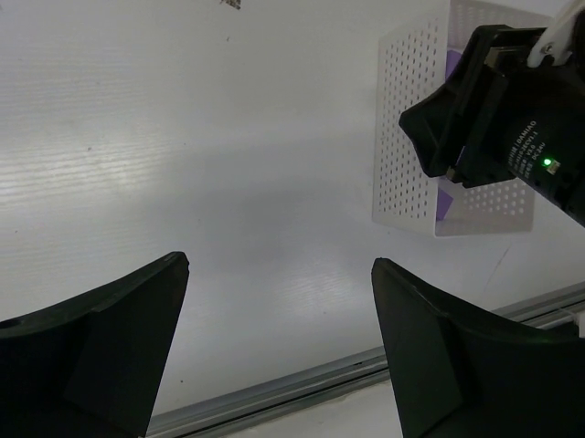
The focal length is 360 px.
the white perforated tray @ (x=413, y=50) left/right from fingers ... Right 0.114 metres
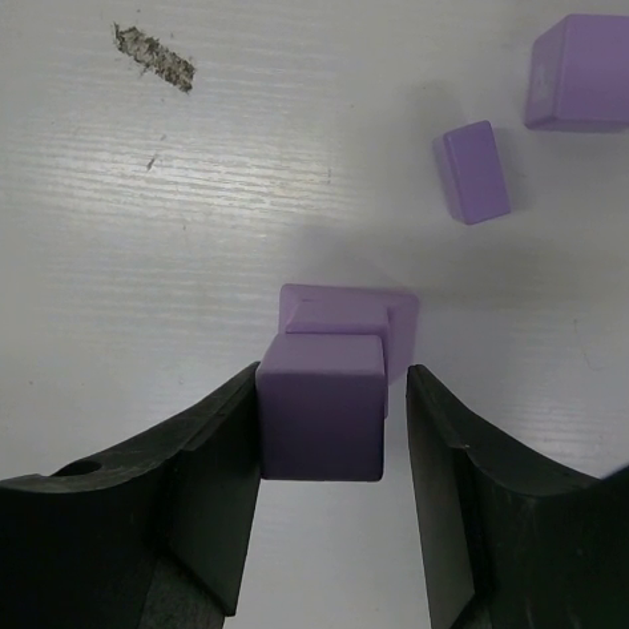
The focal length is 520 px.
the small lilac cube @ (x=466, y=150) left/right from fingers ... Right 0.039 metres
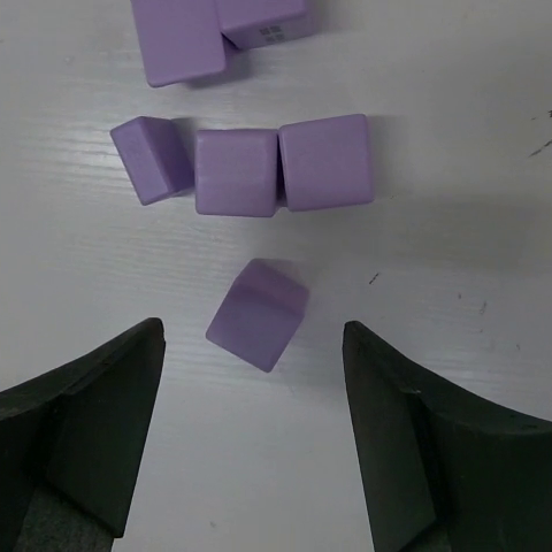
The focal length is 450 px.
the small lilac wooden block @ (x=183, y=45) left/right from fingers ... Left 0.024 metres
